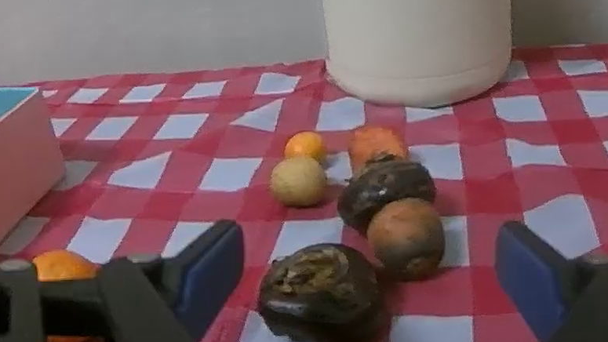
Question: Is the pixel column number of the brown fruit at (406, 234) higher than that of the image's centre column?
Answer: Yes.

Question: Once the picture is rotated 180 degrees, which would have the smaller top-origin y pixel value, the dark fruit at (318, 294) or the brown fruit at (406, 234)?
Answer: The dark fruit.

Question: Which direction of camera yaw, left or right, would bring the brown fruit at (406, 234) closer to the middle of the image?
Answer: Right.

